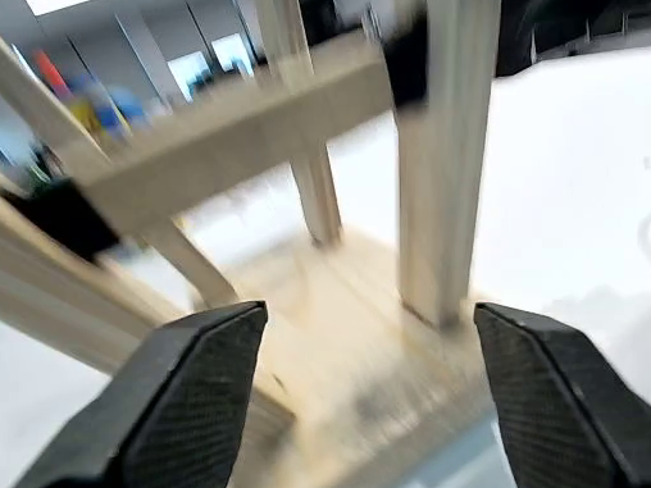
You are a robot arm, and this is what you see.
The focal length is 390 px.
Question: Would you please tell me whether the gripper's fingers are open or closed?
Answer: Open

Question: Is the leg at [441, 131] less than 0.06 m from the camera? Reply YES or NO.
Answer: NO

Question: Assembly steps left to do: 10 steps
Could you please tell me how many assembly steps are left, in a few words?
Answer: 10 steps

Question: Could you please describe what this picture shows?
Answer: Two dark, ridged gripper fingers reach toward a pale wooden structure with several posts, a crossbar and a flat board, standing on a white surface in a blurry room.

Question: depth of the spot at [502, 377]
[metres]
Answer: I'd estimate 0.077 m.

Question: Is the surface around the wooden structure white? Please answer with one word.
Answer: Yes

